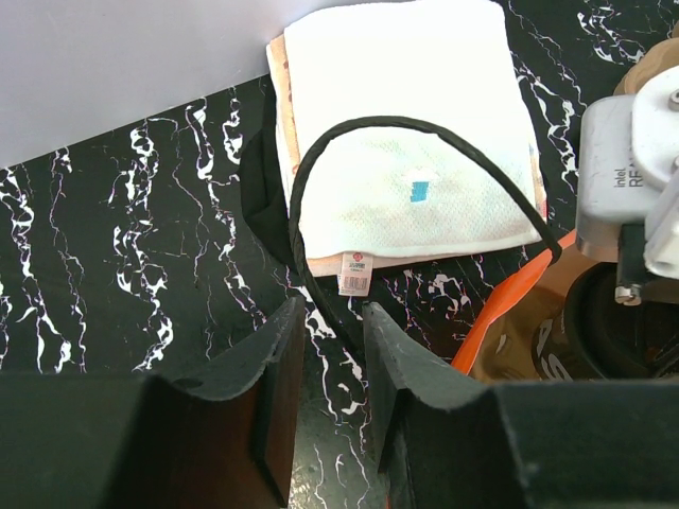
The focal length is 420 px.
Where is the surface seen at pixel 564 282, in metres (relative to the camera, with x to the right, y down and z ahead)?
(0.180, 0.019, 0.330)

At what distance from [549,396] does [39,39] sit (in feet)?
1.605

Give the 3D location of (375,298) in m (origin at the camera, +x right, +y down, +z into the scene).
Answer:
(0.034, 0.041, 0.419)

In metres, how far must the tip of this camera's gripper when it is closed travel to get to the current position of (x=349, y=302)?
0.272

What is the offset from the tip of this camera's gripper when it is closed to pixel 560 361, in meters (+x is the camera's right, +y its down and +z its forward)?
(0.143, 0.047, 0.115)

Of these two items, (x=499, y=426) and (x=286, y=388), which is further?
(x=286, y=388)

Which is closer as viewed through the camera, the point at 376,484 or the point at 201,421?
the point at 201,421

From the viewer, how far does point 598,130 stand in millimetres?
104

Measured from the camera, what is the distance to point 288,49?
1.424ft

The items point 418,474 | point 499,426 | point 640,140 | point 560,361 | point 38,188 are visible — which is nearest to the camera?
point 499,426

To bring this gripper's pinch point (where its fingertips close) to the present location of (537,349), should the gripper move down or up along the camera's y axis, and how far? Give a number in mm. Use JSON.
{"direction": "down", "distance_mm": 47}

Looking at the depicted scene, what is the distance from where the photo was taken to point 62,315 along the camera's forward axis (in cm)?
43.4

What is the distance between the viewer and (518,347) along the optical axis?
39.3 centimetres

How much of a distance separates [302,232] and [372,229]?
6.9 cm

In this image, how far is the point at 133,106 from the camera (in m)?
0.477

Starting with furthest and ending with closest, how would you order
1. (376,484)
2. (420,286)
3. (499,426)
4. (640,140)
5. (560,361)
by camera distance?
(420,286)
(376,484)
(560,361)
(640,140)
(499,426)

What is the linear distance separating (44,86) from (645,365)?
54.9cm

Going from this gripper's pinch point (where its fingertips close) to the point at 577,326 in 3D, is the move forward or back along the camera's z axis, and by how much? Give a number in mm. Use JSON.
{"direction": "forward", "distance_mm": 86}

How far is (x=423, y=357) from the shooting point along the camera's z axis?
0.307 feet

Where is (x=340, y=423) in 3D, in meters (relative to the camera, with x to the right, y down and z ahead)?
(-0.001, 0.155, 0.388)

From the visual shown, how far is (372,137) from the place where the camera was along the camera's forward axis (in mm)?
423

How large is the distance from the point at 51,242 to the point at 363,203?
0.352 m

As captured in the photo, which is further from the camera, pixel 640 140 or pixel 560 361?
pixel 560 361

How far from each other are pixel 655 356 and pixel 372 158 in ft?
0.954

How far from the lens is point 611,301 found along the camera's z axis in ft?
0.754

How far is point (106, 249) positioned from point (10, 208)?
136 mm

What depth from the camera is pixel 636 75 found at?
1.306 feet
